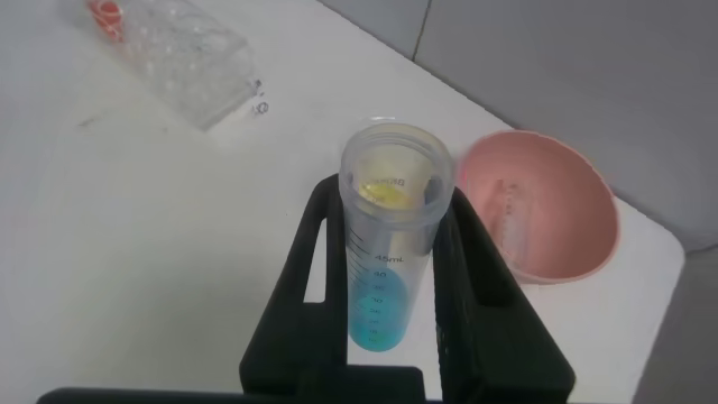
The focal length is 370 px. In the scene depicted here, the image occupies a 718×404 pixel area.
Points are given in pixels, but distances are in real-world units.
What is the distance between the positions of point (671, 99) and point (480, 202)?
0.19 meters

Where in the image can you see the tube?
[390, 279]

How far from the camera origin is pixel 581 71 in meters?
0.35

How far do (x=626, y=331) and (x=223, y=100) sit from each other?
48.6 centimetres

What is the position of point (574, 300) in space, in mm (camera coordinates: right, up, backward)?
(219, -94, -362)

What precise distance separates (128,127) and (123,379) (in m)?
0.26

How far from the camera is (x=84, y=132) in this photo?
1.273 feet

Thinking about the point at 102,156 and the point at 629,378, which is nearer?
the point at 629,378

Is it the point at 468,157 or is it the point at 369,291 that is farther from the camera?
the point at 468,157

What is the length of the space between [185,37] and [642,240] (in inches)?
22.68

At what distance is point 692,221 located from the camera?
0.38m

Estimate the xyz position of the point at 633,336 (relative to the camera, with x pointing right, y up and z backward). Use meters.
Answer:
(0.270, -0.127, -0.351)

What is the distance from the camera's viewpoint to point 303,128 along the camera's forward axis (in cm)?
41.9

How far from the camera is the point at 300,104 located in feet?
1.42

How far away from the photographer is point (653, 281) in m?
0.38

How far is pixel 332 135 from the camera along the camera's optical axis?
16.49 inches

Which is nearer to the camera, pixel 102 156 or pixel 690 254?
pixel 102 156

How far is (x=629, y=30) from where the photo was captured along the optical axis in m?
0.31
